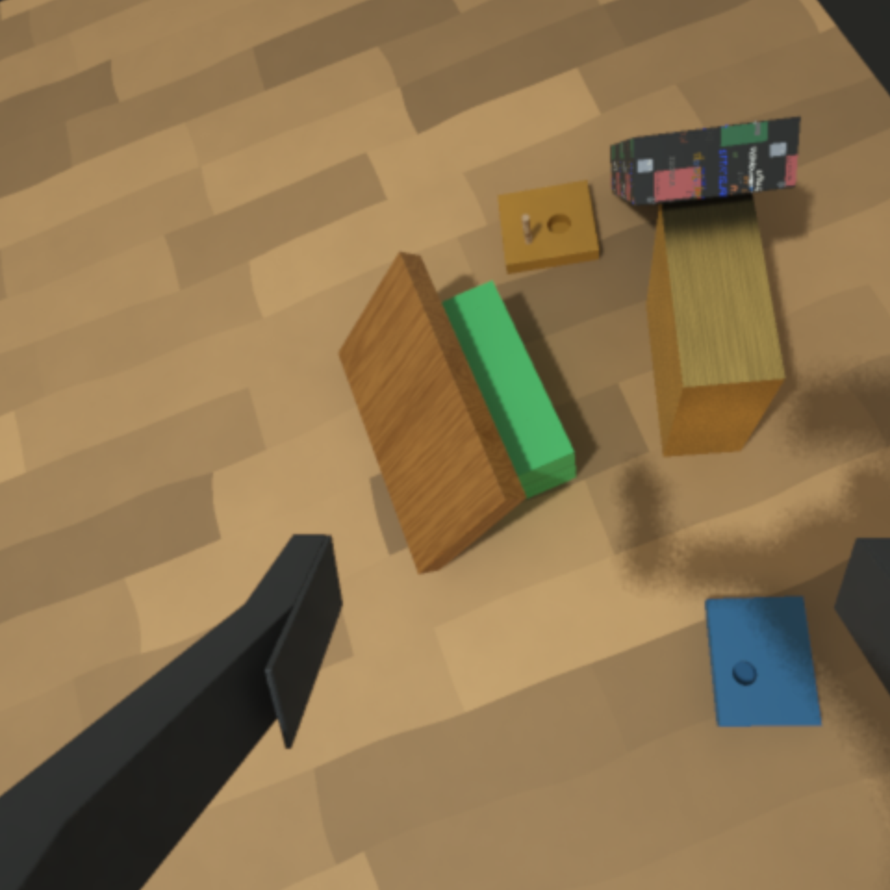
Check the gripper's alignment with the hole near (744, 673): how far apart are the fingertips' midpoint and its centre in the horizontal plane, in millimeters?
~81 millimeters
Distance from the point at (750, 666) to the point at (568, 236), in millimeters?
~293 millimeters
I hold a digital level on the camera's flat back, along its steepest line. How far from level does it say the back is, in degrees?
~25 degrees
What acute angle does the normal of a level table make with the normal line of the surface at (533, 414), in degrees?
~0 degrees
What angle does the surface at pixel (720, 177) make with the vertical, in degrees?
~46 degrees
